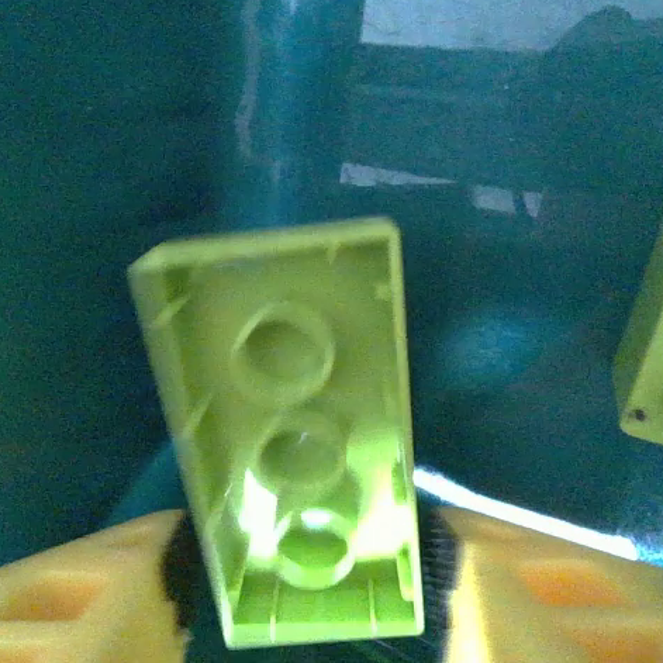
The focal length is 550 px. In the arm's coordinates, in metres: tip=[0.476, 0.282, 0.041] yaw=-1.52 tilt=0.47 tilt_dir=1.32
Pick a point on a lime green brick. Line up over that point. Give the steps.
Lime green brick: at (287, 438)
Where the gripper would land: (312, 534)
Error right in the image ~ -0.002 m
Error up in the image ~ 0.019 m
Image right, in the arm's axes = (cos(yaw), sin(yaw)) = (cos(-1.52), sin(-1.52)) = (0.051, -0.999)
Image up, in the arm's axes = (-sin(yaw), cos(yaw)) = (0.999, 0.051)
Move = error right * image right + error up * image up = -0.002 * (0.051, -0.999) + 0.019 * (0.999, 0.051) = (0.019, 0.003) m
New position = tip + move = (0.476, 0.282) + (0.019, 0.003) = (0.495, 0.285) m
Distance to move = sqrt(0.019**2 + 0.003**2) = 0.019 m
Lined up before moving (within 0.02 m)? 0.019 < 0.02, so yes
